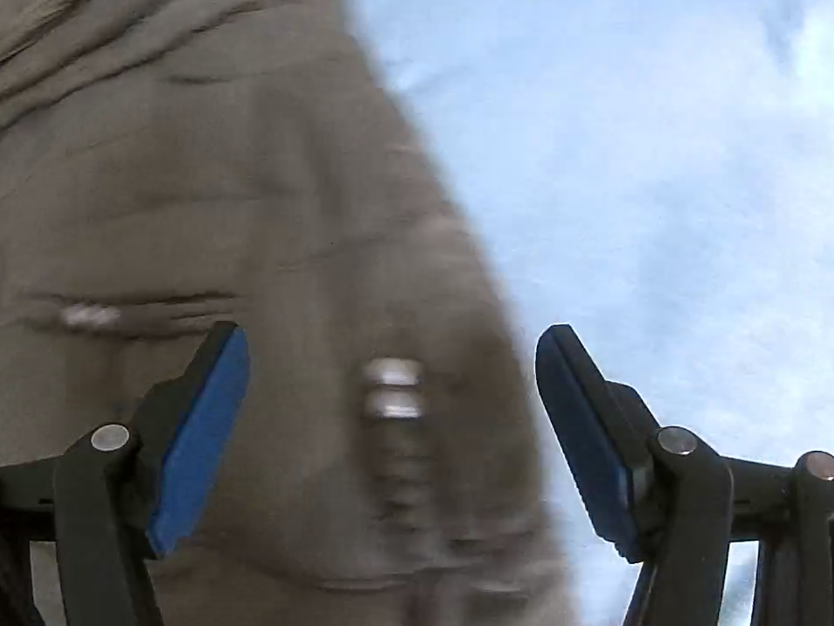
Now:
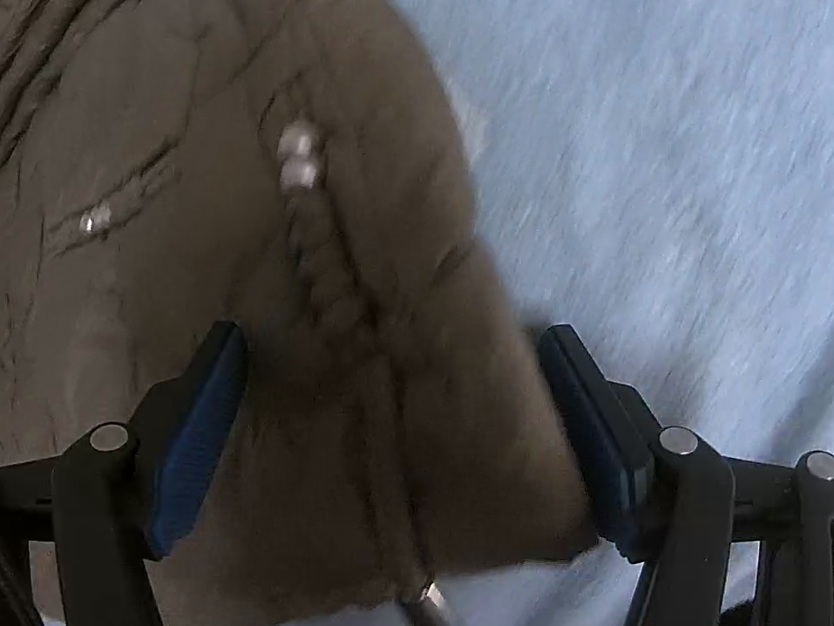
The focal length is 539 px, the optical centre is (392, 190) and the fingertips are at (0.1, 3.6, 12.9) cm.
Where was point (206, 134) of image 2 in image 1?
[272, 305]
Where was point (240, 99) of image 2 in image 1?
[317, 282]
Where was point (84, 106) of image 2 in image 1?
[87, 172]
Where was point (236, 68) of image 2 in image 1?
[316, 247]
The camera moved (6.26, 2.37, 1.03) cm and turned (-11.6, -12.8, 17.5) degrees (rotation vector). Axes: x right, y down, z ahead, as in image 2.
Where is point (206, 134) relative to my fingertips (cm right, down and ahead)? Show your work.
Match in image 1: (272, 305)
Lens distortion: small
With the camera's turn undone = (272, 305) rotated by (11.6, 12.8, -17.5) degrees = (416, 206)
Parallax in x = 416 - 206 = 210 px
Pixels from centre = 416 - 392 = 24 px
Depth = (focal length * move right - pixels from centre * move ahead) / parallax = (539 * 6.26 - 24 * 1.03) / 210 = (3374.14 - 24.72) / 210 = 3349.42 / 210 = 15.9 cm
Right of the camera ~ -5.8 cm
Down from the camera ~ -1.7 cm
Offset = (right, down, depth) - fingertips = (-5.8, -1.7, 15.9) - (0.1, 3.6, 12.9) = (-5.9, -5.3, 3.0) cm
Is that point where the fingertips would close? no
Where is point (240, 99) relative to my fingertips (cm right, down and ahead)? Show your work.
Match in image 1: (317, 282)
Lens distortion: small
With the camera's turn undone = (317, 282) rotated by (11.6, 12.8, -17.5) degrees = (451, 173)
Parallax in x = 451 - 240 = 211 px
Pixels from centre = 451 - 392 = 59 px
Depth = (focal length * move right - pixels from centre * move ahead) / parallax = (539 * 6.26 - 59 * 1.03) / 211 = (3374.14 - 60.77) / 211 = 3313.37 / 211 = 15.7 cm
Right of the camera ~ -4.6 cm
Down from the camera ~ -2.8 cm
Offset = (right, down, depth) - fingertips = (-4.6, -2.8, 15.7) - (0.1, 3.6, 12.9) = (-4.7, -6.4, 2.8) cm
Is that point where the fingertips would close? no
